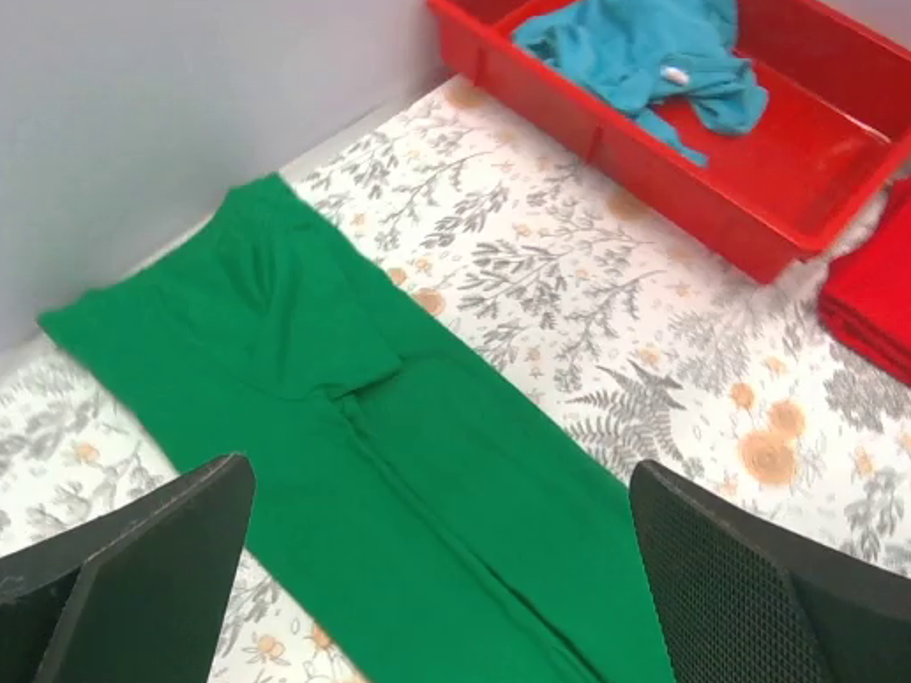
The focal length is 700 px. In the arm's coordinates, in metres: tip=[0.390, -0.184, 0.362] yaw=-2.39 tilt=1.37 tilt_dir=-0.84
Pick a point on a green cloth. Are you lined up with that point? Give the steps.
Green cloth: pixel (442, 528)
Going straight down, the gripper lands at: (398, 662)
Error right in the image: about 0.028 m
Error up in the image: about 0.089 m
Image right, in the arm's axes = (cos(yaw), sin(yaw)) = (cos(-2.39), sin(-2.39)) = (-0.731, -0.683)
Image up, in the arm's axes = (-sin(yaw), cos(yaw)) = (0.683, -0.731)
Move = error right * image right + error up * image up = 0.028 * (-0.731, -0.683) + 0.089 * (0.683, -0.731) = (0.040, -0.084) m
Goal = tip + move = (0.390, -0.184) + (0.040, -0.084) = (0.430, -0.268) m
Distance to move = sqrt(0.040^2 + (-0.084)^2) = 0.093 m
Lined up (within 0.02 m)? 0.093 >= 0.02, so no
